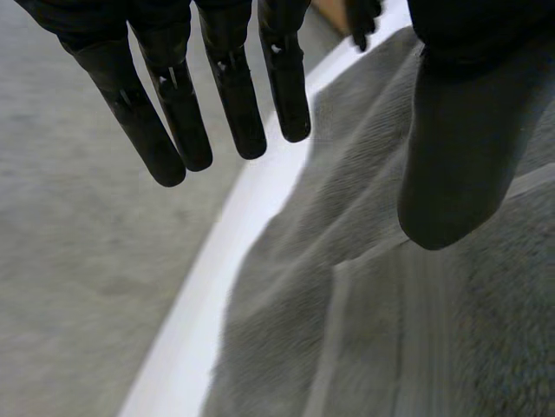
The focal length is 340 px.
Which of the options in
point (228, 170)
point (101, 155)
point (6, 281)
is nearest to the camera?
point (6, 281)

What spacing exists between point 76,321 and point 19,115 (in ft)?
1.22

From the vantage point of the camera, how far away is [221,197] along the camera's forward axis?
30.66 inches

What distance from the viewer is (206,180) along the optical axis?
30.33 inches

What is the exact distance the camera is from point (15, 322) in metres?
0.50

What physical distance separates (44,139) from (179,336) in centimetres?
42.4

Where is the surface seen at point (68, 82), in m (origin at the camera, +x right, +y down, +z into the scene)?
(-0.409, -0.253, 0.660)

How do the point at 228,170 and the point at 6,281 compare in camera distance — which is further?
the point at 228,170

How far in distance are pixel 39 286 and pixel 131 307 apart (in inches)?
5.71

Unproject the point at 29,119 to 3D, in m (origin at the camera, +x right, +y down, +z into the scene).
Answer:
(-0.442, -0.163, 0.598)

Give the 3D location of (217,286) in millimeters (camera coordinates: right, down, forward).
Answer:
(-99, 122, 553)

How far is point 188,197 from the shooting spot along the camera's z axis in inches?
28.80

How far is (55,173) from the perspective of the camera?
0.60 meters

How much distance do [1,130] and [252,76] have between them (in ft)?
2.03

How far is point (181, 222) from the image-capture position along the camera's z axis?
0.70 meters

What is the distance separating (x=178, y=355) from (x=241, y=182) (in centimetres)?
40.7

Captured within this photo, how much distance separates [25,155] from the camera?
0.58 m

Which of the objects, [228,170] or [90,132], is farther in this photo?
[228,170]

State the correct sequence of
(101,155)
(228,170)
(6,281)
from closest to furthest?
(6,281) < (101,155) < (228,170)

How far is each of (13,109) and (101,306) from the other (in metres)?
0.38

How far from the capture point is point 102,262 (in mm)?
597

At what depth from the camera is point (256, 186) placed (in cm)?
70.0

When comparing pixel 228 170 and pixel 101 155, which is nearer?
pixel 101 155
